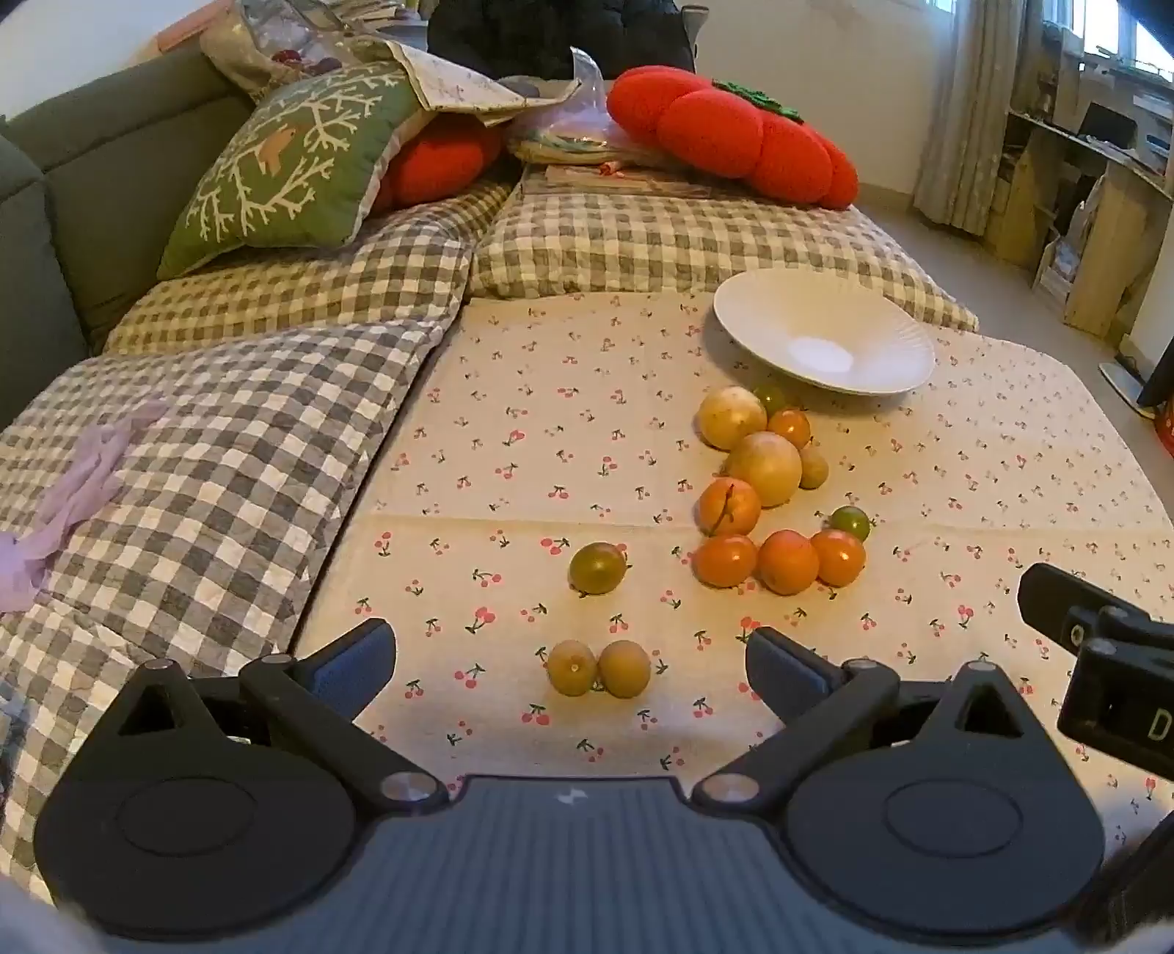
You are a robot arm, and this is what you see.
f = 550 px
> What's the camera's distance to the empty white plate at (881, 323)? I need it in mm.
457 mm
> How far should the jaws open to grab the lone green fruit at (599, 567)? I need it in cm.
3.3 cm
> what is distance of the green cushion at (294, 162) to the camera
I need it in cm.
46.0 cm
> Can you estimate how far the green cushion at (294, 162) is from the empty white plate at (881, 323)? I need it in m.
0.641 m
